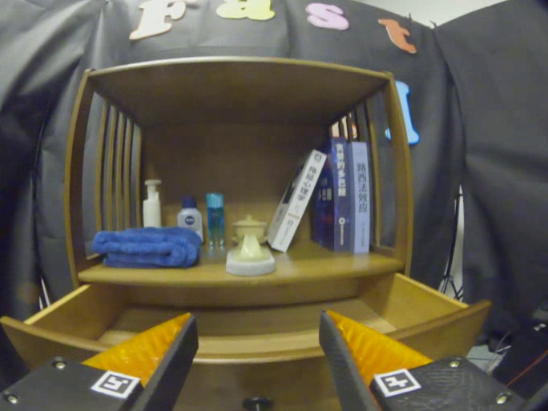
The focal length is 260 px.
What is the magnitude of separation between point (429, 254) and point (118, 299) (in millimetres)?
1062

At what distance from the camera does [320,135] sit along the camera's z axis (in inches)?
29.51

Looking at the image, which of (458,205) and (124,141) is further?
(458,205)

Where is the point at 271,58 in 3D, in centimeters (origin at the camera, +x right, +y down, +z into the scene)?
(-0.1, -28.7, 38.2)

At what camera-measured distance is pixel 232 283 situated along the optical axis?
347 mm

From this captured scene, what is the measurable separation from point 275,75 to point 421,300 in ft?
1.619

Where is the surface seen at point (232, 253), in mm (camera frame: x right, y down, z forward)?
(-65, 87, 406)

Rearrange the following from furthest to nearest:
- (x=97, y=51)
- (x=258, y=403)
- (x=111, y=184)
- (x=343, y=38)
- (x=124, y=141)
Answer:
(x=343, y=38) → (x=97, y=51) → (x=124, y=141) → (x=111, y=184) → (x=258, y=403)

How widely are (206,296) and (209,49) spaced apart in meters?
0.890

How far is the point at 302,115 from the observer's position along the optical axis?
2.137 feet

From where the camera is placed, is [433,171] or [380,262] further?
[433,171]

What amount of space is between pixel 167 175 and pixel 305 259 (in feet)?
1.500

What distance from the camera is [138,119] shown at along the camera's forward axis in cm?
58.2

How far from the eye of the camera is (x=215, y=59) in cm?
36.4

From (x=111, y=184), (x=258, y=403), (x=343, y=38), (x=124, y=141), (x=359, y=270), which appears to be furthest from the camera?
(x=343, y=38)

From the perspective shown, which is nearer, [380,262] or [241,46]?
[380,262]

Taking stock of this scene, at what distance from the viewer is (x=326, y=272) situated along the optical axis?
1.238 ft

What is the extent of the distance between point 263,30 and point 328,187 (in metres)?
0.785

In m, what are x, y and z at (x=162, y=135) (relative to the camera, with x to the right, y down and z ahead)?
(-0.313, -0.230, 0.672)

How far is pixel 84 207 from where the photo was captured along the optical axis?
0.633 metres

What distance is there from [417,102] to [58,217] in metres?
1.381

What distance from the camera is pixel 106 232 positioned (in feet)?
1.244

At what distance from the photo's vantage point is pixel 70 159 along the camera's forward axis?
1.004 feet
